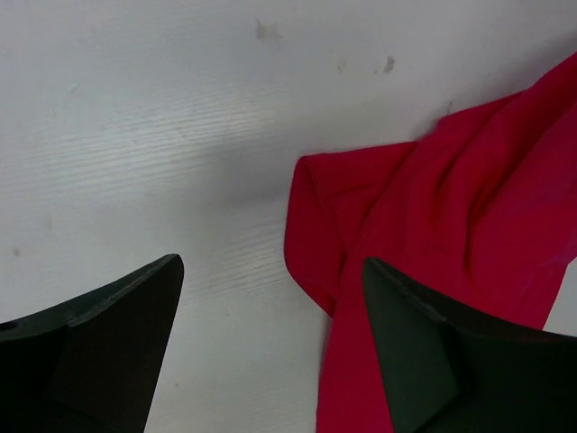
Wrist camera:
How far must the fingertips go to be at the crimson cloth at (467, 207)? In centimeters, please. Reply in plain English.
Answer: The crimson cloth is 18.1 centimeters away.
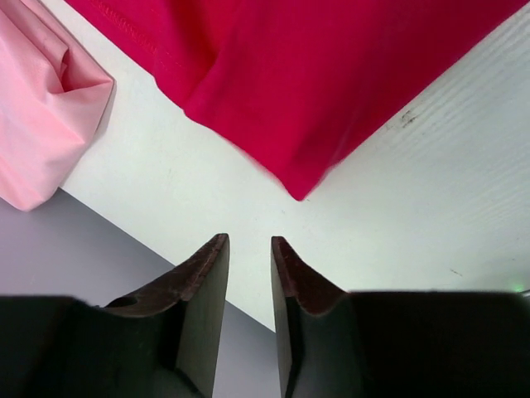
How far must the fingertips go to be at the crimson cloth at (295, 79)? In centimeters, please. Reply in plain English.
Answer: The crimson cloth is 8.6 centimeters away.
